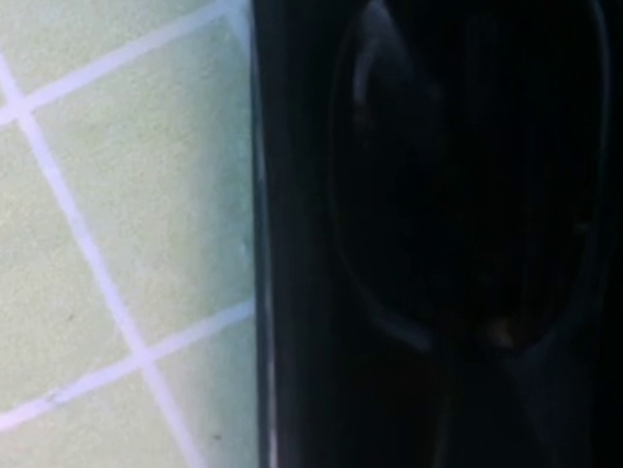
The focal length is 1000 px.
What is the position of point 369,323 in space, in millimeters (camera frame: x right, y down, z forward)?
(10, 15, 169)

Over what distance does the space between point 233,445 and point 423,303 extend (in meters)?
0.04

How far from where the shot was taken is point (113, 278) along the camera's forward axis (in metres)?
0.17

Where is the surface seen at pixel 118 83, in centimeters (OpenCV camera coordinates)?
(-3.2, -2.5, 16.5)

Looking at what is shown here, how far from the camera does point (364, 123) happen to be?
0.17 meters

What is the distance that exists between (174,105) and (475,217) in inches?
2.09

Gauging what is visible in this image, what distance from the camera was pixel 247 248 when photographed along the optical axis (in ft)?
0.55

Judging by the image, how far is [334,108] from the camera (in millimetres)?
166

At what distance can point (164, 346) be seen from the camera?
0.562 ft

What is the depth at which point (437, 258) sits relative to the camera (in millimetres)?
167

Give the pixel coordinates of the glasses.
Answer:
(466, 138)

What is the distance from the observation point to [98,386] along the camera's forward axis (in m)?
0.17

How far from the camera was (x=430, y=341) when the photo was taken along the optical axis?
0.554 feet

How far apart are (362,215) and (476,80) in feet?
0.09

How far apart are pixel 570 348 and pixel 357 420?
0.122 feet
